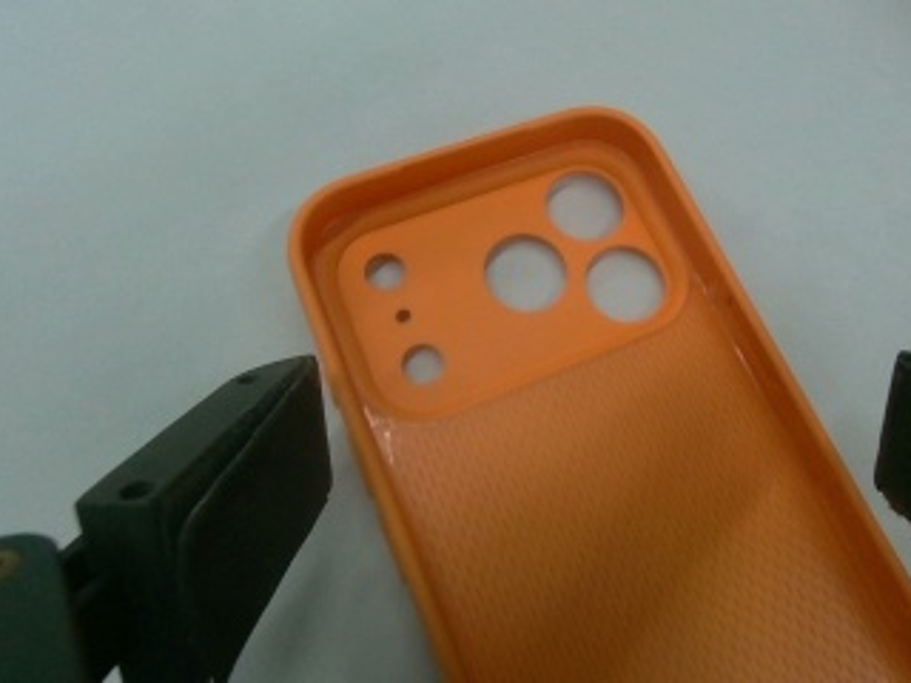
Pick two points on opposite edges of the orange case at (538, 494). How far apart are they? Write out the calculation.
Real size ≈ 7.9 cm
Opposite edges: (404, 572), (779, 356)
Size in pixels = √((779 - 404)² + (572 - 356)²) = 433 px
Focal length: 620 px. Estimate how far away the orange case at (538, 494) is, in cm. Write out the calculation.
Distance = focal length × real size / size in pixels = 620 × 7.9 / 433 = 11.3 cm
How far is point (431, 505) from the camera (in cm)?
10.9
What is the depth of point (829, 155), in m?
0.150
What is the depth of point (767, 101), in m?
0.154
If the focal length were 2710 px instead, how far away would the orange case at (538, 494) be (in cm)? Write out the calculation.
Distance = focal length × real size / size in pixels = 2710 × 7.9 / 433 = 49.4 cm
